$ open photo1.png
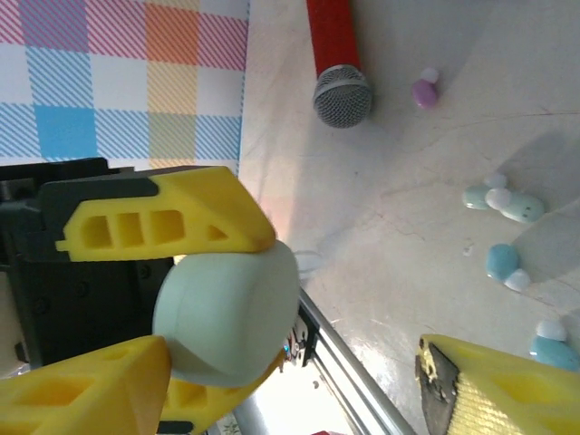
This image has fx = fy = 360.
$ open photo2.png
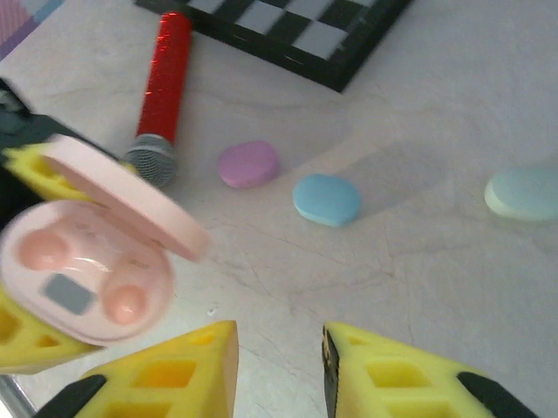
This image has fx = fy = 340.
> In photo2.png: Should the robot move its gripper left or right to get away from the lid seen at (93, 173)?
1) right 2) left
1) right
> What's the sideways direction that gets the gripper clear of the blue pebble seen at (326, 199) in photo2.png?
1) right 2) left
2) left
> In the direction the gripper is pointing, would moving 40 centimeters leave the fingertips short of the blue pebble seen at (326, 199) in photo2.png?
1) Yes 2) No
2) No
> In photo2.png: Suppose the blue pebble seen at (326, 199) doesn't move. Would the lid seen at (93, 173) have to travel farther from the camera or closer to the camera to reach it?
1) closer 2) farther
2) farther
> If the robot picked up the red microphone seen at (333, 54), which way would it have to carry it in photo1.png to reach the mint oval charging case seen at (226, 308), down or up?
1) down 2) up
1) down
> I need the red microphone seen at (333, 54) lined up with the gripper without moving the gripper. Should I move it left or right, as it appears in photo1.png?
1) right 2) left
2) left
